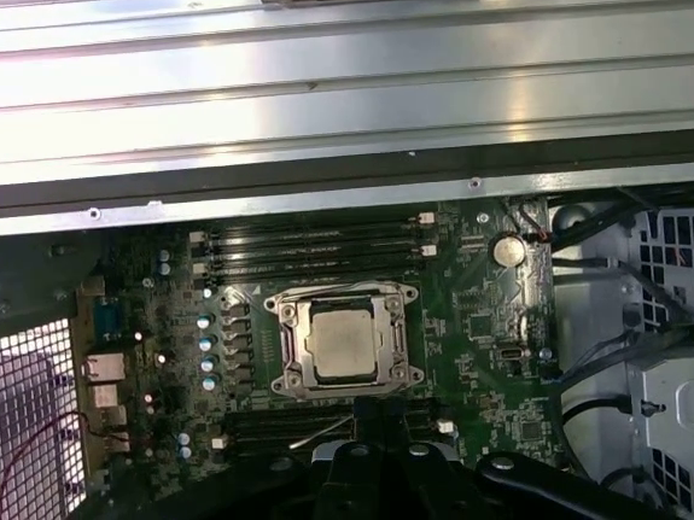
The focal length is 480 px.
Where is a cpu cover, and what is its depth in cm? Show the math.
Position in the image: (290, 334)
Opposite edges: (281, 345), (406, 335)
Size in the image = √((406 - 281)² + (345 - 335)²) = 125 px
Real size ≈ 8.3 cm
Distance from the camera = focal length × real size / size in the image = 480 × 8.3 / 125 = 31.9 cm
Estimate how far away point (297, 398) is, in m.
0.323
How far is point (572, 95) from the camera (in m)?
0.342
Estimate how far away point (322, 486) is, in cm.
10.8
